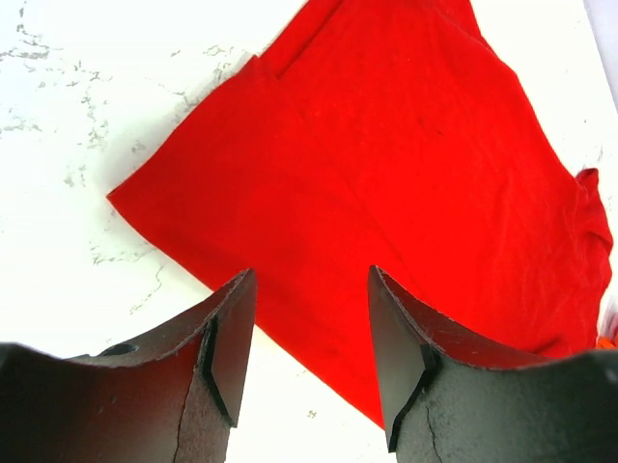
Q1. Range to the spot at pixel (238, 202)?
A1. roughly 221 mm

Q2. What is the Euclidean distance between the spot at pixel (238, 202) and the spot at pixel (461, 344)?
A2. roughly 167 mm

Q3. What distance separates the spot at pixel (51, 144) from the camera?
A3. roughly 171 mm

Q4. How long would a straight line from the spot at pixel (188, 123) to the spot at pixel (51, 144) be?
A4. roughly 64 mm

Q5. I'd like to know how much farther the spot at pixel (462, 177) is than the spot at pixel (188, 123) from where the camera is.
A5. roughly 139 mm

